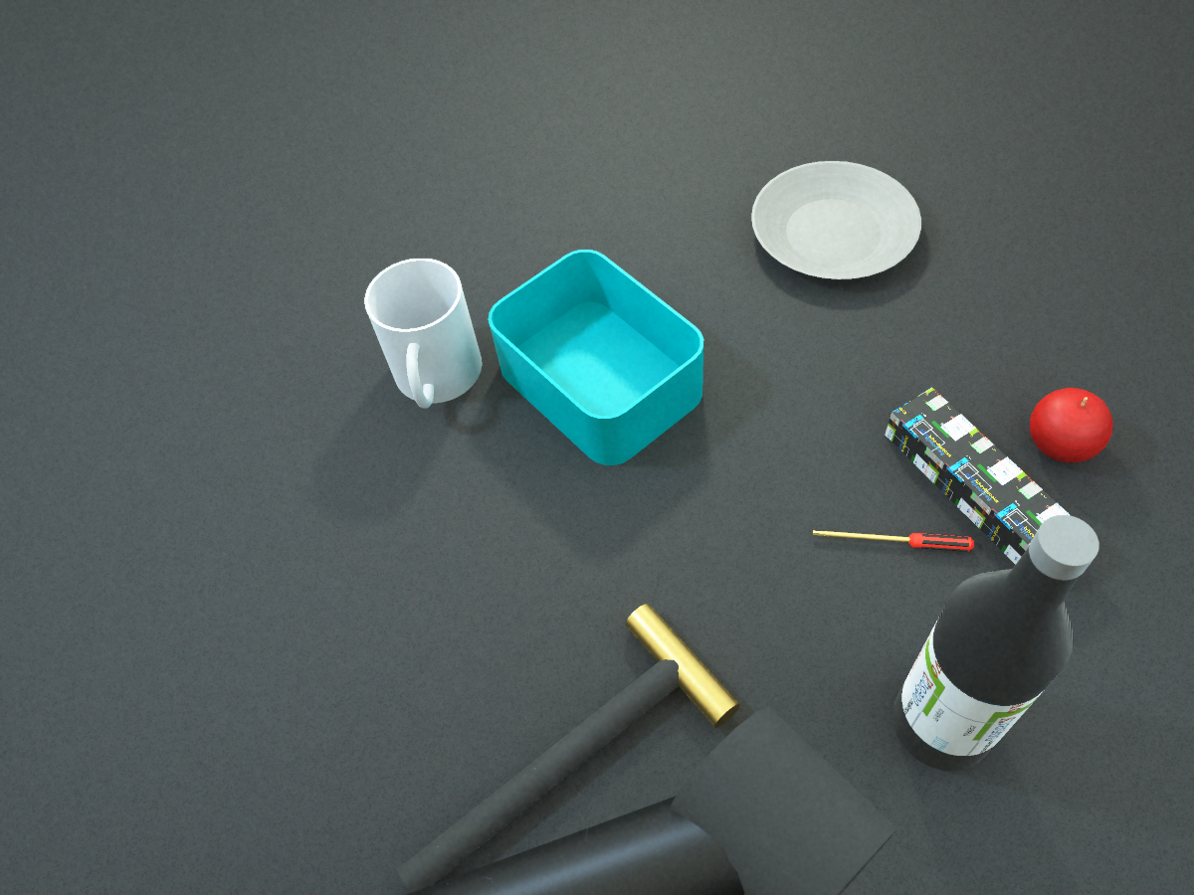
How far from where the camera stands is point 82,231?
114.9 cm

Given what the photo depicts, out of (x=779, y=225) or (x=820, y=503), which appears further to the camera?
(x=779, y=225)

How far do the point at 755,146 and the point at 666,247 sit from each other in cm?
18.8

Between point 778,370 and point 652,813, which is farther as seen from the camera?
point 778,370

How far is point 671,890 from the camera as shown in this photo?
0.453 m

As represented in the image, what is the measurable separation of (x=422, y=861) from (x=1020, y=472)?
0.574 metres

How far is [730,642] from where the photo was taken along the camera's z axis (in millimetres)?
814

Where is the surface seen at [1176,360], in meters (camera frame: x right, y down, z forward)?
(0.549, -0.083, 0.935)

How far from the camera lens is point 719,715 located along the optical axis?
0.757 metres

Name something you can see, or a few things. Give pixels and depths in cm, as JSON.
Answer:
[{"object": "bottle", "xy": [993, 650], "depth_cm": 58.3}, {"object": "screwdriver", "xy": [914, 540], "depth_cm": 83.9}]

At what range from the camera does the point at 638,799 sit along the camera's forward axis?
2.464 ft

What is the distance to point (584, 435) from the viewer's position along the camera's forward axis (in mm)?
895

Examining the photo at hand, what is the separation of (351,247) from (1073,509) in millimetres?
781

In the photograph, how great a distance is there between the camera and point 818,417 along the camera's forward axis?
3.050ft

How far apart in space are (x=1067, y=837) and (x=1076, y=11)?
3.322 ft

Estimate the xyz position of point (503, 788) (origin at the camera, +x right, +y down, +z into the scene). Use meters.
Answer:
(-0.070, 0.256, 0.741)

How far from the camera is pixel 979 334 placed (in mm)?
969

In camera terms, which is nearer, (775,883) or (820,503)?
(775,883)
